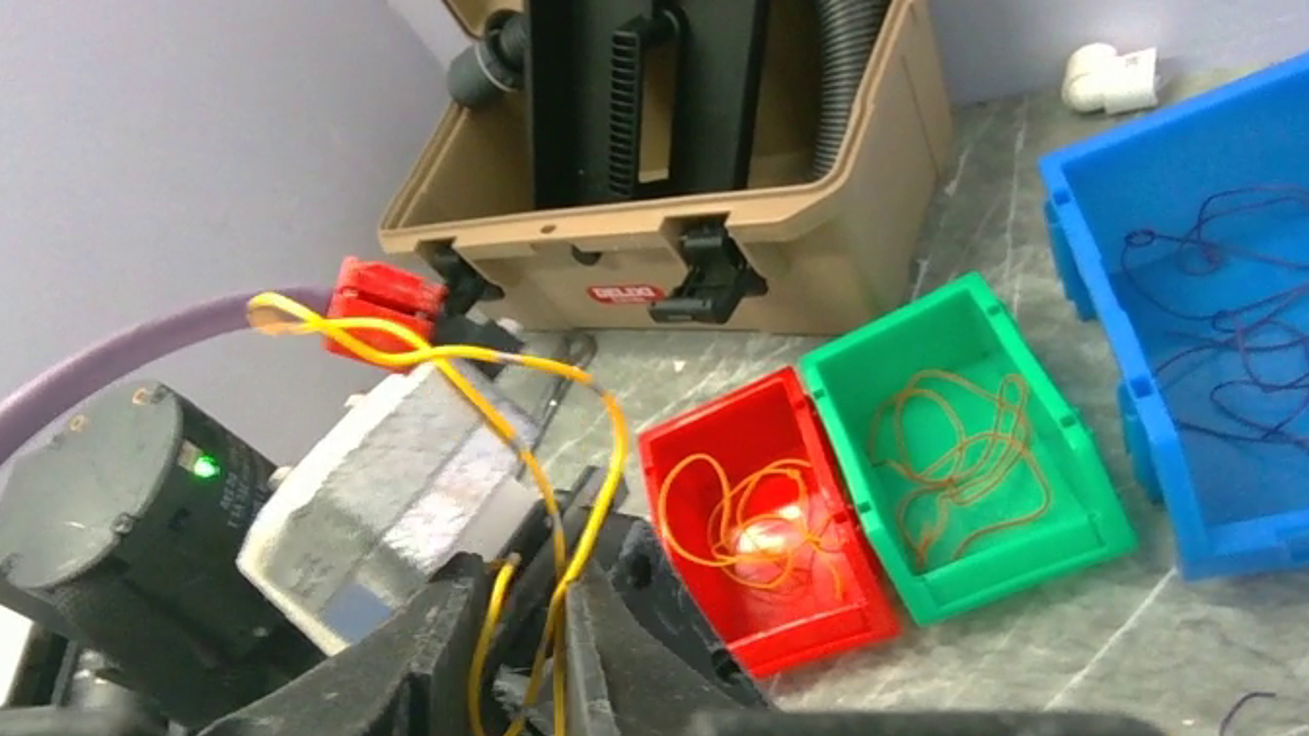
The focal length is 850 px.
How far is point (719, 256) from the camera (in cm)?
55.4
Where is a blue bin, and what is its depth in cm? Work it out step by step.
Location: (1222, 160)
Edge pixels: (1201, 96), (1201, 577)
Size in pixels = 577 - 96 = 481 px
Actual size ≈ 25.8 cm
Depth = focal length × actual size / size in pixels = 850 × 25.8 / 481 = 45.6 cm
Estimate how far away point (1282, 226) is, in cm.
49.2
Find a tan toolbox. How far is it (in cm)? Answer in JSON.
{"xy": [460, 185], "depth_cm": 81.8}
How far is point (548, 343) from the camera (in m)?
0.837
